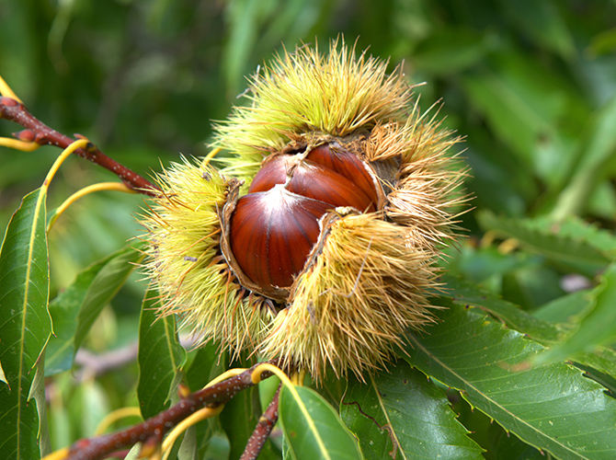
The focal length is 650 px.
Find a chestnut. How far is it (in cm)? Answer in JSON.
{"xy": [274, 235], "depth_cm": 18.3}
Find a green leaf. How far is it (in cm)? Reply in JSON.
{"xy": [157, 359], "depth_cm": 21.7}
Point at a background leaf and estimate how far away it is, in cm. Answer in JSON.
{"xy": [69, 317], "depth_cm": 24.8}
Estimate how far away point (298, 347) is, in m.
0.18
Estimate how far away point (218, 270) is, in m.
0.19
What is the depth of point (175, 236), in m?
0.18
